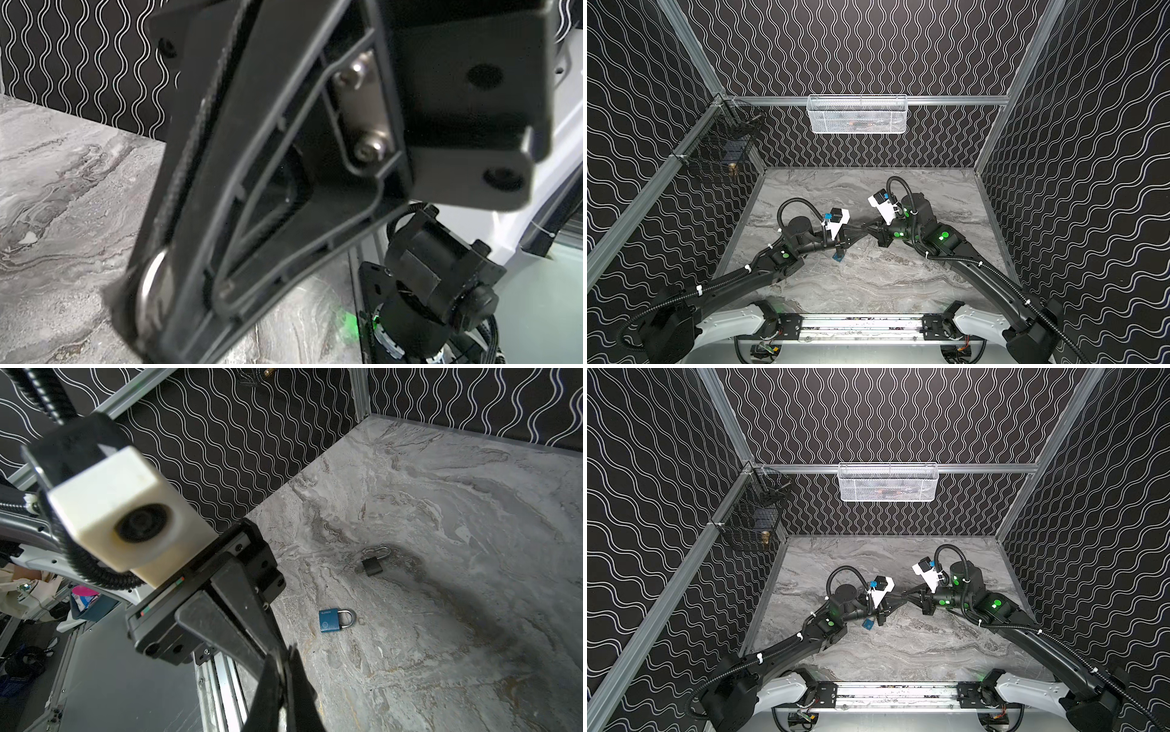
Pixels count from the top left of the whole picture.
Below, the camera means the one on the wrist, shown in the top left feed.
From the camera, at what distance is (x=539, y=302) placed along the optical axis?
636 mm

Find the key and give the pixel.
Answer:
(150,295)

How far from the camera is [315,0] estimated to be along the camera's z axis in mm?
81

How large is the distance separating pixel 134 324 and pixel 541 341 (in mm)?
607

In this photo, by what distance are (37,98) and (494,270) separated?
779 millimetres

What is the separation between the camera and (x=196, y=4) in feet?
0.34

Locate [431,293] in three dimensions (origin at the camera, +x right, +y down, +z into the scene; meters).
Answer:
(0.114, 0.090, 0.402)

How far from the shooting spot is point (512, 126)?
10.6 cm

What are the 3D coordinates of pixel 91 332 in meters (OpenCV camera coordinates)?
(-0.198, 0.141, 0.359)

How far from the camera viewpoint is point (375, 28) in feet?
0.29

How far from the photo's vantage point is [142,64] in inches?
25.25

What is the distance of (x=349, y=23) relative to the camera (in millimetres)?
86

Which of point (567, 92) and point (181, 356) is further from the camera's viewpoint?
point (567, 92)

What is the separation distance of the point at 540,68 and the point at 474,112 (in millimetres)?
15

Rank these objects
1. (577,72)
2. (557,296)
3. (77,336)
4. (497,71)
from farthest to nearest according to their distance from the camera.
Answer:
1. (557,296)
2. (577,72)
3. (77,336)
4. (497,71)

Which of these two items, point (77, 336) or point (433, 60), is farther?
point (77, 336)

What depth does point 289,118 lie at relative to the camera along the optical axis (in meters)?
0.08
